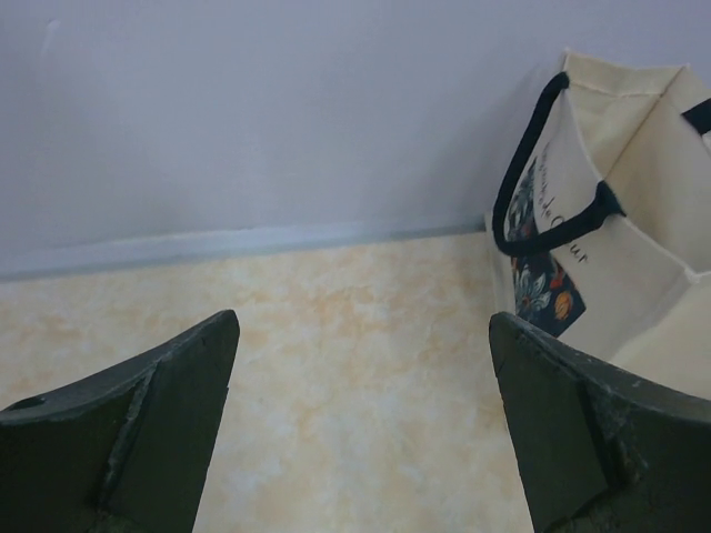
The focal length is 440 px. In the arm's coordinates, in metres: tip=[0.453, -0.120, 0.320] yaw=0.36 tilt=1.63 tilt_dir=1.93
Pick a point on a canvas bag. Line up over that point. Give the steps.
Canvas bag: pixel (598, 224)
Spot straight below the gripper: (323, 529)
Gap right in the picture: about 0.176 m
Gap up in the picture: about 0.146 m
Picture right, in the arm's axes = (cos(yaw), sin(yaw)) = (cos(0.36), sin(0.36)) = (0.936, 0.352)
Picture up, in the arm's axes = (-sin(yaw), cos(yaw)) = (-0.352, 0.936)
Move = gap right * picture right + gap up * picture up = 0.176 * (0.936, 0.352) + 0.146 * (-0.352, 0.936) = (0.113, 0.199) m
Target = tip + move = (0.453, -0.120) + (0.113, 0.199) = (0.566, 0.079) m
Distance to move = sqrt(0.113^2 + 0.199^2) = 0.229 m
Already lined up (within 0.02 m)? 0.229 >= 0.02, so no
